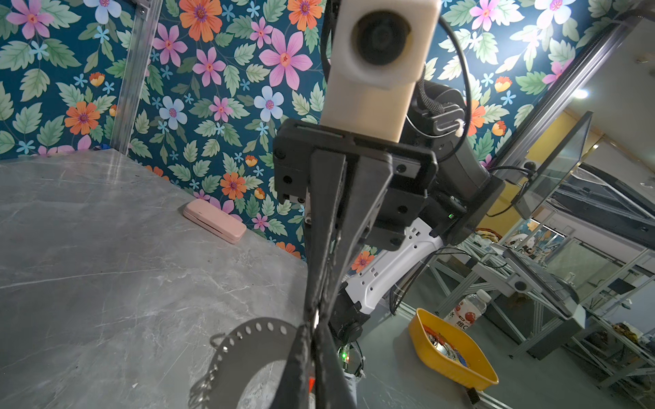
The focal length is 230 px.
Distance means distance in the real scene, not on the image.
1. Say how far the point at (53, 70) is from the point at (171, 78). Tell me briefly.
That's roughly 23.9 cm.
2. Estimate how far from the lens the point at (125, 28) is. Tell me briefly.
58.7 cm from the camera.
3. Camera-wise, the point at (53, 70) or the point at (318, 209), which is closer? Tell me briefly.
The point at (318, 209) is nearer the lens.
4. The point at (499, 54) or the point at (97, 292), which one's closer? Tell me briefly.
It looks like the point at (97, 292) is nearer.
5. What is the direct line distance between the point at (318, 209) and the point at (499, 54)? Tell me briefly.
About 73.1 cm apart.
6. In this picture, how far from the camera is the point at (237, 55)? Tell me briefly.
The camera is 62.9 cm from the point at (237, 55).
7. Please determine how far apart the point at (97, 292) and the point at (125, 28) are. Tell me briefly.
Approximately 61.7 cm.
